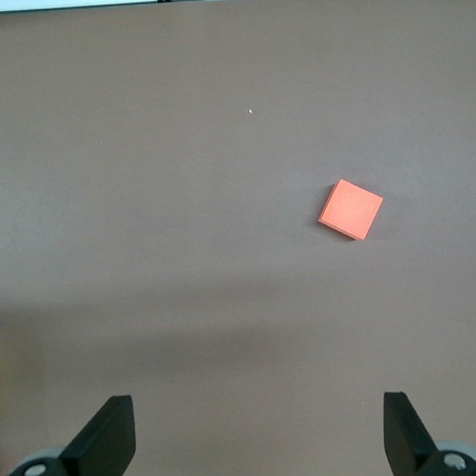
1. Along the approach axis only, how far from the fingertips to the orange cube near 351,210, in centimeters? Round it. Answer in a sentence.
In the gripper's forward direction, the gap from the tips to the orange cube near 351,210 measures 40 cm.
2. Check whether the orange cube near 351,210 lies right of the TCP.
yes
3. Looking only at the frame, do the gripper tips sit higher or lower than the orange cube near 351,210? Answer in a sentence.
In the frame, the gripper tips appear lower than the orange cube near 351,210.
